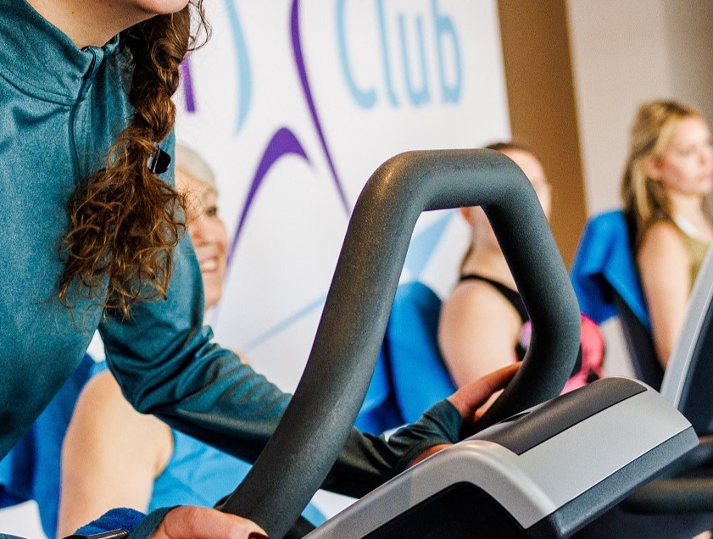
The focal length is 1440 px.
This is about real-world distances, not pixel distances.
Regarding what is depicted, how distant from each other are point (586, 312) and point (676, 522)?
96cm

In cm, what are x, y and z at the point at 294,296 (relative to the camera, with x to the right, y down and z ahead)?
(-18, 8, 411)

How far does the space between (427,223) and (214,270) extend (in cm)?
182

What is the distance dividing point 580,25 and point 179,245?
5.85 metres

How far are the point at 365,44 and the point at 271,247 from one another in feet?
2.74

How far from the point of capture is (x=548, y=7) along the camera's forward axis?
7595mm

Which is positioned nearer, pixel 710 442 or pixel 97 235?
pixel 97 235

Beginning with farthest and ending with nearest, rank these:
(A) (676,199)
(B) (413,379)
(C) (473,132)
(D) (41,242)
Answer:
1. (C) (473,132)
2. (A) (676,199)
3. (B) (413,379)
4. (D) (41,242)

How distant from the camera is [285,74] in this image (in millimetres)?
4057

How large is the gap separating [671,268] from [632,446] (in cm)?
293

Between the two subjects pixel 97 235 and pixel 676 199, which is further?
pixel 676 199

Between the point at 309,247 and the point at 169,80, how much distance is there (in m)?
2.87

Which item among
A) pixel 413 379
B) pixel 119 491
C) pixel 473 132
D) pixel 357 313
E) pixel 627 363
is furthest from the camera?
pixel 627 363

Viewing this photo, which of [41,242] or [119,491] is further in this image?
[119,491]

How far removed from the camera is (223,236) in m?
2.91

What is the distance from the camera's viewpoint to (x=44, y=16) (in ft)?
3.75

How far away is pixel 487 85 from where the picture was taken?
206 inches

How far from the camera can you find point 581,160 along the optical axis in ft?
24.7

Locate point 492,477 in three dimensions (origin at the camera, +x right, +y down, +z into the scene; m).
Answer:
(0.08, 0.12, 0.83)

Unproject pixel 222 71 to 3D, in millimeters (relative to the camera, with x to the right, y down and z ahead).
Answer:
(-354, -524, 3780)

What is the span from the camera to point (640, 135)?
4.15 meters

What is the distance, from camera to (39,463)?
246 cm

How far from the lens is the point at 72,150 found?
120 cm
